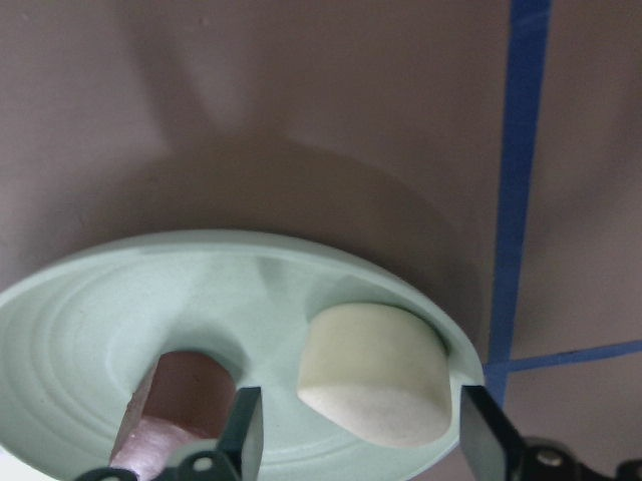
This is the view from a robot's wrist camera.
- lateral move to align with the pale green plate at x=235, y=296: left: 45 millimetres
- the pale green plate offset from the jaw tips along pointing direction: 12 millimetres
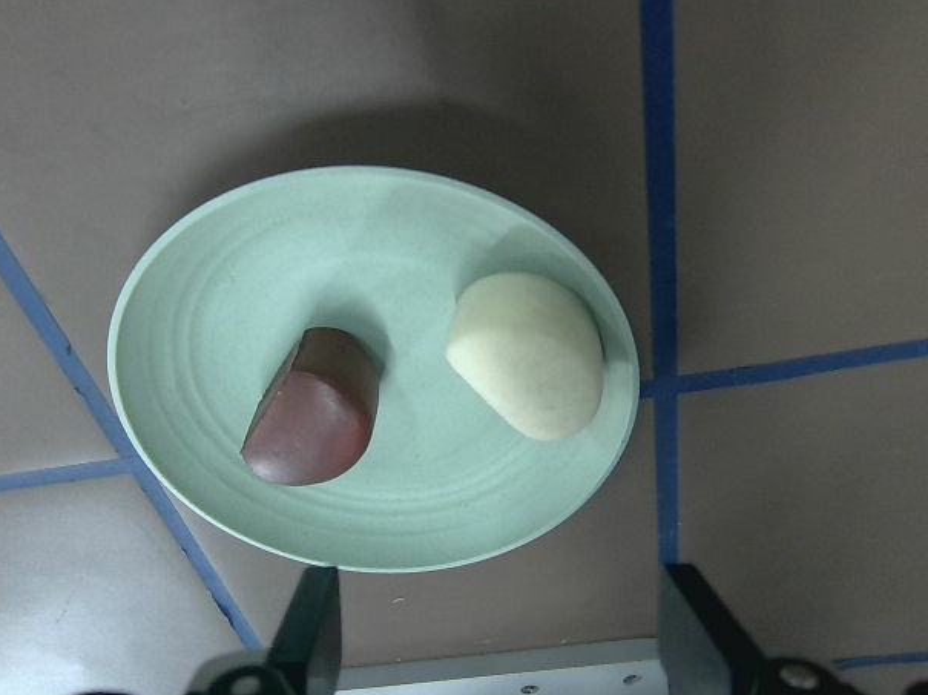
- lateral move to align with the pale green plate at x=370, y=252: left: 38 millimetres
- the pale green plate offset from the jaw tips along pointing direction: 104 millimetres
